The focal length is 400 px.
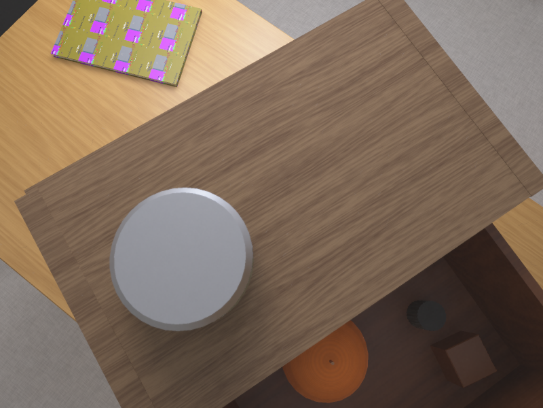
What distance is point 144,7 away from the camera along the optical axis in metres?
0.654

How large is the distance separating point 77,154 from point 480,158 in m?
0.546

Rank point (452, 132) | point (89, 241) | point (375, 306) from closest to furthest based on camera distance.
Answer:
point (89, 241) → point (452, 132) → point (375, 306)

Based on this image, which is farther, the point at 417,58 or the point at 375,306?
the point at 375,306

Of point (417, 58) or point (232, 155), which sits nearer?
point (232, 155)

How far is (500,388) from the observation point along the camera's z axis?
382 mm

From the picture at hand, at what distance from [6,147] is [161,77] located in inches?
9.99

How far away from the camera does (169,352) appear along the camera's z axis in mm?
259

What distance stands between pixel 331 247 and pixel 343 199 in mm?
35

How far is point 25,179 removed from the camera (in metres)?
0.598

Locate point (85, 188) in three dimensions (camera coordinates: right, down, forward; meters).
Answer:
(-0.129, -0.011, 0.281)

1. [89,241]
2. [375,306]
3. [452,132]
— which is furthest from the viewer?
[375,306]

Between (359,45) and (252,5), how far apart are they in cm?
143.0

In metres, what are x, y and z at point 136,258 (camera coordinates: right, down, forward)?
(-0.079, 0.032, 0.237)

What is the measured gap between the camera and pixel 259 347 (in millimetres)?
261

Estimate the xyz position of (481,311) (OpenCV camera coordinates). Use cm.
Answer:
(21.3, 10.9, 40.9)

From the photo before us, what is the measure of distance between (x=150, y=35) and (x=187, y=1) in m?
0.090

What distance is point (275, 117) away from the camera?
0.969ft

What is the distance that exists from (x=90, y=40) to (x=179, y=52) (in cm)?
14.2

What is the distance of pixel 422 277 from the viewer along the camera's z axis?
415 millimetres

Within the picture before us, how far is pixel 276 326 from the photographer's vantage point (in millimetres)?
264

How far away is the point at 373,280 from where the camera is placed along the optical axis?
0.272 metres
